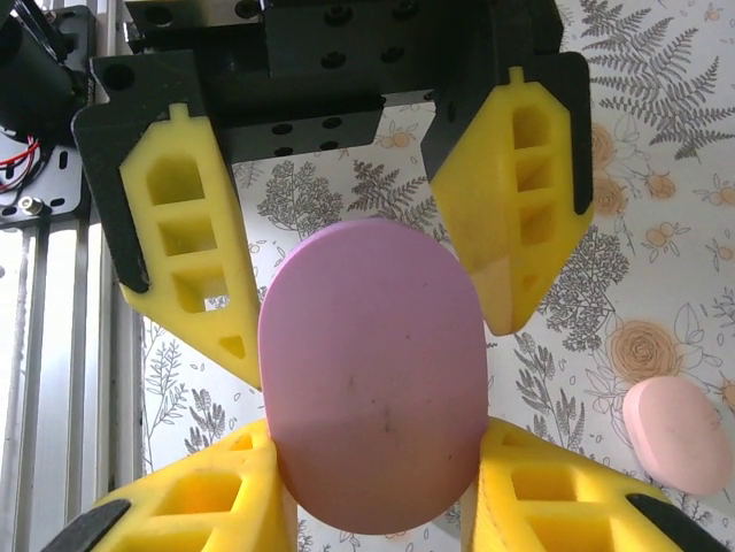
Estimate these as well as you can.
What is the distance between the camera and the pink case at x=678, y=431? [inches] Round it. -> It's roughly 9 in from the lens.
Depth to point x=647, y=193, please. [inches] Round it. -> Maybe 12 in.
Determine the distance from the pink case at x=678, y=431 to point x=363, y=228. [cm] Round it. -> About 24 cm apart.
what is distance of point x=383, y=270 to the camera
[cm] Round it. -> That's 7 cm.
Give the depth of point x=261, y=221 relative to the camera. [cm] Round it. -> About 31 cm from the camera.
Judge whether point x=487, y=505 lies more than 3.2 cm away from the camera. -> Yes
